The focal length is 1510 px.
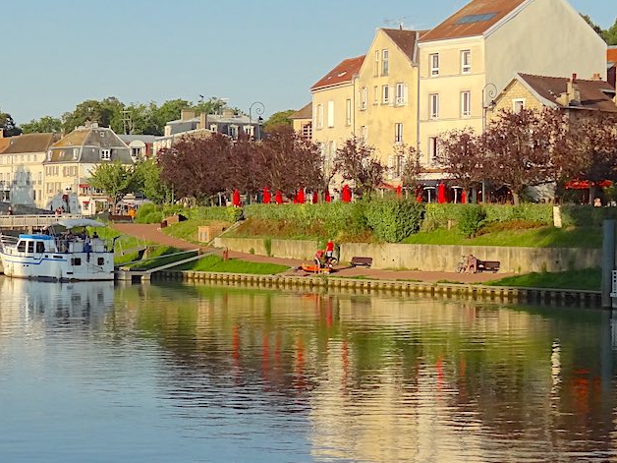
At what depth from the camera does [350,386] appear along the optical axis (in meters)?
44.3

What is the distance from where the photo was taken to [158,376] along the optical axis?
47.0m

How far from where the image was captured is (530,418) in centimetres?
3774

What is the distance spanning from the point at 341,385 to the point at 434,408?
5.74 metres

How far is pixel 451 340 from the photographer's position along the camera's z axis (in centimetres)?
5788

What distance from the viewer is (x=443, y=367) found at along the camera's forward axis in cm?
4873

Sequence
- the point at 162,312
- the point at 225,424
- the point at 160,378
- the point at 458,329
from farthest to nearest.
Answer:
the point at 162,312, the point at 458,329, the point at 160,378, the point at 225,424

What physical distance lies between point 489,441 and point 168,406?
32.5ft

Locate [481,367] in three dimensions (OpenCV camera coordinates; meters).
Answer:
(5.60, 4.38, 48.72)

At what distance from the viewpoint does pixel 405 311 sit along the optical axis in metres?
73.5

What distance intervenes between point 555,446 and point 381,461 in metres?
4.43

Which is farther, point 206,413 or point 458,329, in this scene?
point 458,329

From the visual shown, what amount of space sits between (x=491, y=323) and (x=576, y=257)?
605 inches

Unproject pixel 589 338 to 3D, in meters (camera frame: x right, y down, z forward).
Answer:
(10.95, 4.17, 58.78)

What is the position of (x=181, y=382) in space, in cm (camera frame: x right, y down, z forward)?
(-385, 457, 4548)

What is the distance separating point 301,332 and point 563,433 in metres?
27.6

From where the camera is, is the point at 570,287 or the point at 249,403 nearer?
the point at 249,403

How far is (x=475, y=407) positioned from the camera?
39630 millimetres

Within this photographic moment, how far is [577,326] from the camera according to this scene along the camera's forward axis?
2519 inches

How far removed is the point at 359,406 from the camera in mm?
39959

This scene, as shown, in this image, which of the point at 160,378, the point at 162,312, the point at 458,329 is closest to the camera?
the point at 160,378

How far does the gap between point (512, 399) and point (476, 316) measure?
94.4 feet
